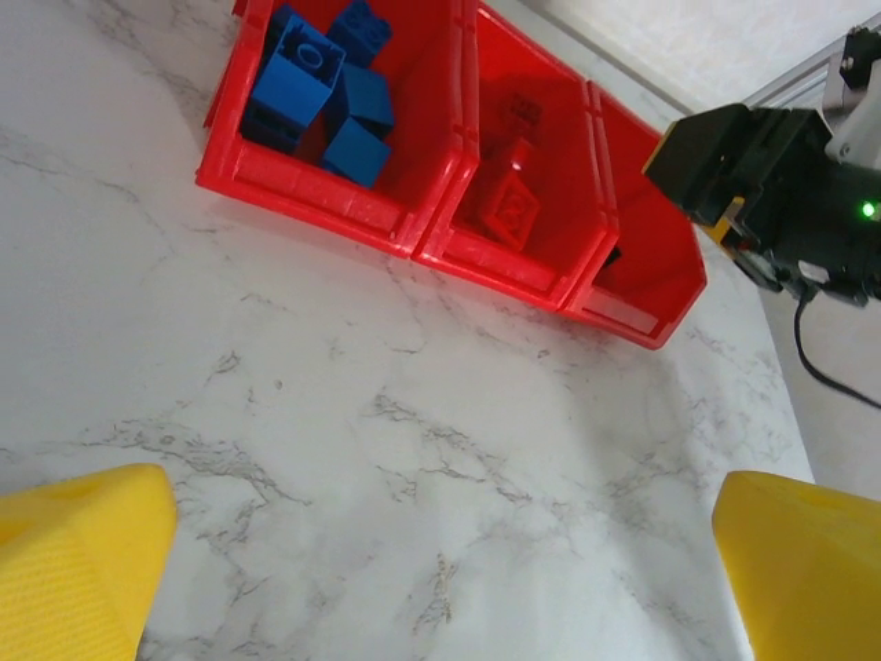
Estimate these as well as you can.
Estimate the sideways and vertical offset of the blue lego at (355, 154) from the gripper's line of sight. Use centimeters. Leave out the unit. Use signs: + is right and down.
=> -5.3, -0.8
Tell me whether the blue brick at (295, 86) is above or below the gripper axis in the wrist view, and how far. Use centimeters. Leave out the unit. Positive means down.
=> -4.6
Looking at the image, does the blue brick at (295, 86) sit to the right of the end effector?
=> no
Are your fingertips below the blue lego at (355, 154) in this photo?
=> yes
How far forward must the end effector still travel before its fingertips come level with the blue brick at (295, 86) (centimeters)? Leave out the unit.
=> 22.0
